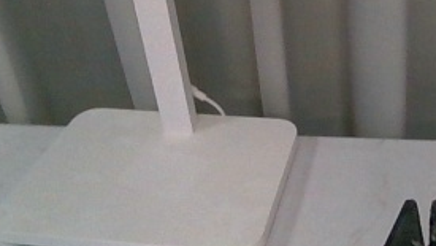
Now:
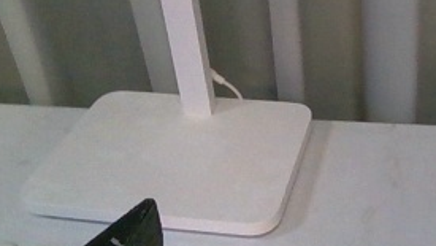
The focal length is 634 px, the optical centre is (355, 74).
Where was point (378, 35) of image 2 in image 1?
[364, 46]
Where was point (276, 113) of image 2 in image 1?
[260, 130]
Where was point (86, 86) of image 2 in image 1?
[63, 101]
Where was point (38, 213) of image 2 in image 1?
[10, 241]
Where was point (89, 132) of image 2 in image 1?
[65, 152]
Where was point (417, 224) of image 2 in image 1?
out of view
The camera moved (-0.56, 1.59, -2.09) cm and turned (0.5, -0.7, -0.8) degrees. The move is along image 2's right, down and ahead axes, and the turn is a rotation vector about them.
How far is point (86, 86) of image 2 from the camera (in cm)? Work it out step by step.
Same point in image 1: (63, 101)
Lens distortion: small
Without the rotation = (63, 101) rotated by (-0.5, 0.7, 0.8) degrees = (72, 102)
Parallax in y = 102 - 86 = 16 px
Pixels from centre = 102 - 74 = 28 px
Depth = (focal length * move down - pixels from centre * move ahead) / parallax = (634 * 1.59 - 28 * (-2.09)) / 16 = (1008.06 - (-58.52)) / 16 = 1066.58 / 16 = 66.7 cm
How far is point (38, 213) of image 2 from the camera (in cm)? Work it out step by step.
Same point in image 1: (10, 241)
Lens distortion: small
Without the rotation = (10, 241) rotated by (-0.5, 0.7, 0.8) degrees = (17, 241)
Parallax in y = 241 - 213 = 28 px
Pixels from centre = 241 - 74 = 167 px
Depth = (focal length * move down - pixels from centre * move ahead) / parallax = (634 * 1.59 - 167 * (-2.09)) / 28 = (1008.06 - (-349.03)) / 28 = 1357.09 / 28 = 48.5 cm
